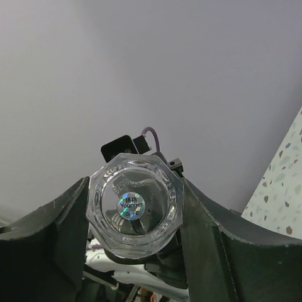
Not the length, the width: how wide is the shiny foil sticker at column 131, row 203?
-> 1.4 centimetres
